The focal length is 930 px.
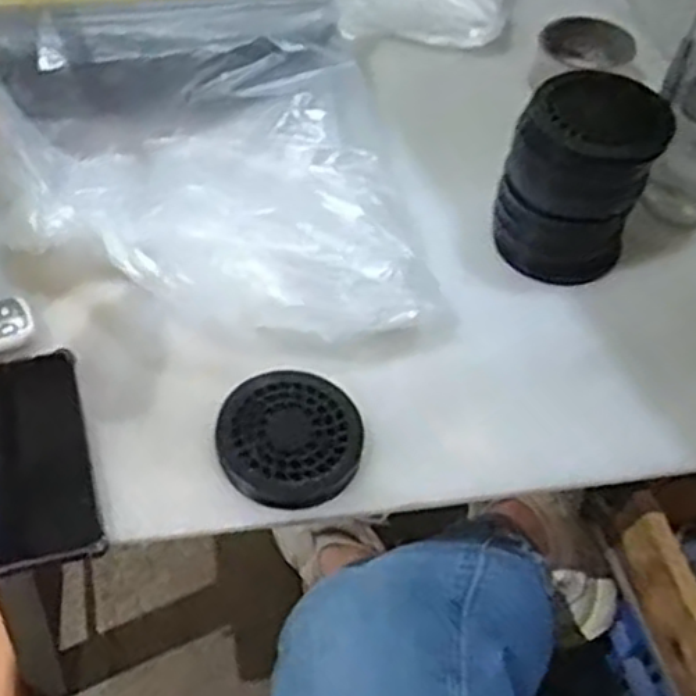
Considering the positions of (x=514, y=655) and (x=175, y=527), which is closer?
(x=514, y=655)

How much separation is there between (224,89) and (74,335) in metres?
0.25

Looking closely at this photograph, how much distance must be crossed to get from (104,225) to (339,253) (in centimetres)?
17.7

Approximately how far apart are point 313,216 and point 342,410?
144 mm

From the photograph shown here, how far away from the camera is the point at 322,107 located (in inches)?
29.88

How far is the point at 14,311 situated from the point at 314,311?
224 mm

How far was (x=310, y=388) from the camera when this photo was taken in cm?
66.5

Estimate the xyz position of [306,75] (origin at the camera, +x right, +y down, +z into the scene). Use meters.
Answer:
(-0.036, -0.231, 0.782)

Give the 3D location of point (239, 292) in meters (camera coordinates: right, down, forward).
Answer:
(-0.082, -0.042, 0.691)

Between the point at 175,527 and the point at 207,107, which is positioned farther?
the point at 207,107

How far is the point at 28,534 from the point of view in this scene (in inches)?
37.65

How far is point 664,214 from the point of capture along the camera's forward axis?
82.2cm

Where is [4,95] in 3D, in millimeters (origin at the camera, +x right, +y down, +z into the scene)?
(-291, -215, 755)

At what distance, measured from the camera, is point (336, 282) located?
2.178 ft

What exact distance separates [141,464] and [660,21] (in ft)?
2.30

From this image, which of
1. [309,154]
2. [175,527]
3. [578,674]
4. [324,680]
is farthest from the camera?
[578,674]

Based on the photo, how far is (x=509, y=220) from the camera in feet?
2.47

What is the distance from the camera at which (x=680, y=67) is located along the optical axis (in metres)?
0.72

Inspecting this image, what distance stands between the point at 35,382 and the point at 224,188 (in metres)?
0.40

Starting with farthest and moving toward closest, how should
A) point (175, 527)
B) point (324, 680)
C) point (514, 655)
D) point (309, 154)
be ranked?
1. point (309, 154)
2. point (175, 527)
3. point (514, 655)
4. point (324, 680)

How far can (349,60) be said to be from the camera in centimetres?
80.4

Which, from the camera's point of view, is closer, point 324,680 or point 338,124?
point 324,680

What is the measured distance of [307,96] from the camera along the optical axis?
762 mm
